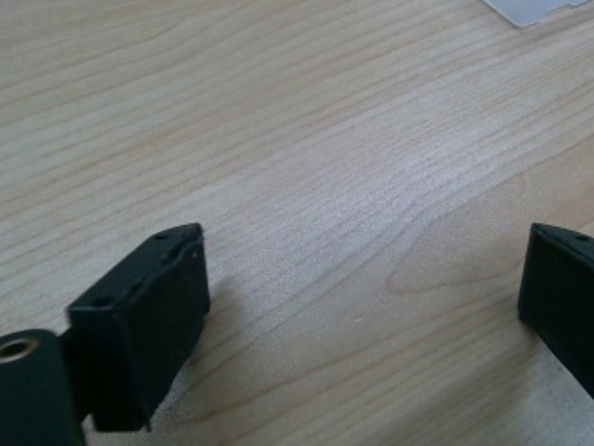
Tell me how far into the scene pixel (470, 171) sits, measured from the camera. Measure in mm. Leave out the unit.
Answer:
119
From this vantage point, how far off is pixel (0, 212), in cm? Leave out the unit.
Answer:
12.2
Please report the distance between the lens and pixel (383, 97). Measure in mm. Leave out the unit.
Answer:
136
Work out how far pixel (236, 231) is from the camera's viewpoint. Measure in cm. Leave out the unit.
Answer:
11.5
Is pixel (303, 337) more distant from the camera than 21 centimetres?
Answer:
No
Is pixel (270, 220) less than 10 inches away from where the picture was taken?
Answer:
Yes
